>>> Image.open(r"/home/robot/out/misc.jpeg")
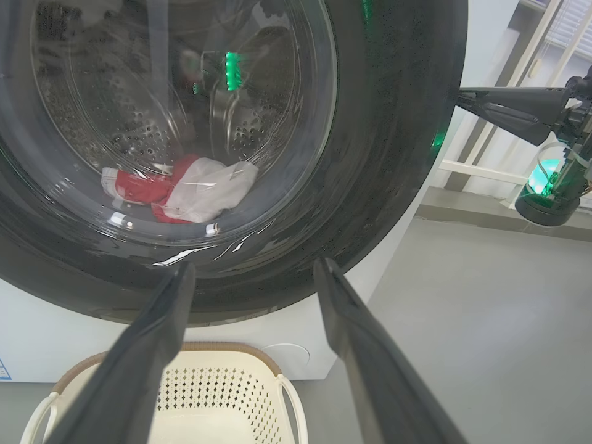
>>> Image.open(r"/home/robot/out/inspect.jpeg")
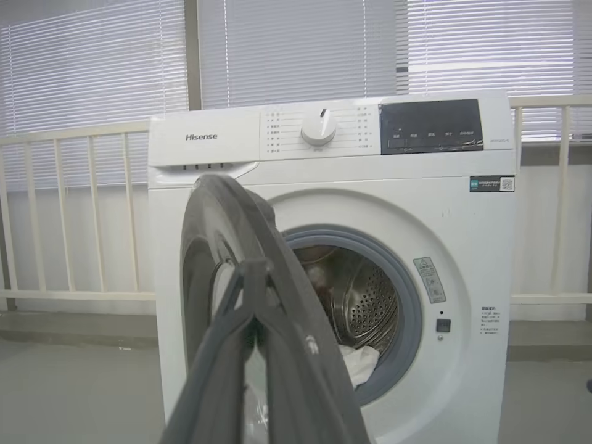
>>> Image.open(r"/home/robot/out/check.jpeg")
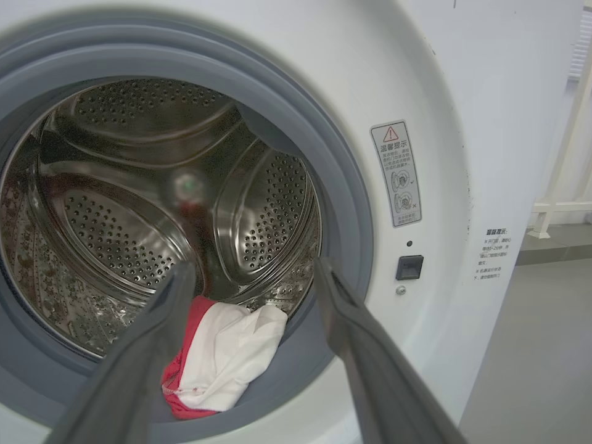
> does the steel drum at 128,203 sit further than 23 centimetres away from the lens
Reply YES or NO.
YES.
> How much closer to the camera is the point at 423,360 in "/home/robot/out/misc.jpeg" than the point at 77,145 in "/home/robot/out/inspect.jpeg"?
70.6 centimetres.
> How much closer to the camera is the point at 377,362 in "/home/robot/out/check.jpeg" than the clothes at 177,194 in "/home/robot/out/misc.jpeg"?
31.5 centimetres.
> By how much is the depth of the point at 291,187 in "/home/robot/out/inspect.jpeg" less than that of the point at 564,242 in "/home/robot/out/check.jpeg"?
103.1 centimetres.
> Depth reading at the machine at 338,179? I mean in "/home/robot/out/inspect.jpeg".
~50.6 centimetres.
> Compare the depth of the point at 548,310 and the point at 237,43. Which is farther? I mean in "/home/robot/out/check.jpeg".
The point at 548,310.
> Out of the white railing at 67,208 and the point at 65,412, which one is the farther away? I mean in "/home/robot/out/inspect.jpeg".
The white railing at 67,208.
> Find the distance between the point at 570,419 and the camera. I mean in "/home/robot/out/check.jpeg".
~67.7 centimetres.
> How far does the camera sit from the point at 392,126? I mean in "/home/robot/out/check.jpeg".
~22.5 centimetres.
